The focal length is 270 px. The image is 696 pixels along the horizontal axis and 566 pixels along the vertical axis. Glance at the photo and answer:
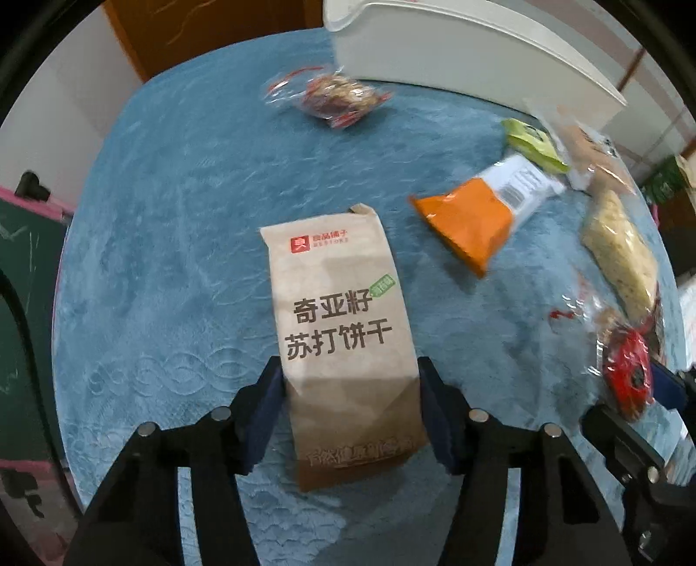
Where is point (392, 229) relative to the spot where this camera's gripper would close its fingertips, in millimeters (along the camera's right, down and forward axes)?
(25, -69, 6)

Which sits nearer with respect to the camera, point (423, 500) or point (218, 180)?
point (423, 500)

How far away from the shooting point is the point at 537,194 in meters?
0.126

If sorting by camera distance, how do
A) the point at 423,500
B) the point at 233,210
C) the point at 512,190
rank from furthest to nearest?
the point at 233,210, the point at 512,190, the point at 423,500

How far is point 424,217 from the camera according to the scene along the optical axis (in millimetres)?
119

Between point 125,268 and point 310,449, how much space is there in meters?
0.160

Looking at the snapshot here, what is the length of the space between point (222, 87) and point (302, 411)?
28.7 cm

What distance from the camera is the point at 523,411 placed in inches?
4.28

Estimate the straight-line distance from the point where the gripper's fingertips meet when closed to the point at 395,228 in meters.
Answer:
0.075

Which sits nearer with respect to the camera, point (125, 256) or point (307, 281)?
point (307, 281)

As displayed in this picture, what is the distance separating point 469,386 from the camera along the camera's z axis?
11.4 centimetres

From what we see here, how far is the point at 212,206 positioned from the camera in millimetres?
143

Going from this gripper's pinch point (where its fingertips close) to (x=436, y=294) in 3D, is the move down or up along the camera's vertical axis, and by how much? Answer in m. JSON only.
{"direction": "up", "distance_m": 0.035}

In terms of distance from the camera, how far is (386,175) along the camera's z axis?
0.146 metres

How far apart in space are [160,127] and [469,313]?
0.299 m

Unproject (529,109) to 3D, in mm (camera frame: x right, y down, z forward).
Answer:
(169, -171, 156)

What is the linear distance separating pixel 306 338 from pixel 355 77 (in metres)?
0.220

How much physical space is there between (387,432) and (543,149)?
19.3 cm

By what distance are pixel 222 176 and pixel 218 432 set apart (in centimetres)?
15.1

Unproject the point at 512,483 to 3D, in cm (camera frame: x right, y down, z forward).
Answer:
(9.1, 10.3, 9.8)

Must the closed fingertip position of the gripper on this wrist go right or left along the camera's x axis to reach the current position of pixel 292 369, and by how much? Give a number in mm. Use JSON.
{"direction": "left", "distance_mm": 21}

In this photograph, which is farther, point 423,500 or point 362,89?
point 362,89

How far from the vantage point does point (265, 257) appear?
133mm

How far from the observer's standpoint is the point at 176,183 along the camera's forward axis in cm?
15.1

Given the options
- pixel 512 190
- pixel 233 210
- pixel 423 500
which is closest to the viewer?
pixel 423 500

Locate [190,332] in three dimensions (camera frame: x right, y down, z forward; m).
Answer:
(-0.082, 0.020, 0.123)

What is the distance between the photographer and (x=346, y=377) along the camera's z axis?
0.336 feet
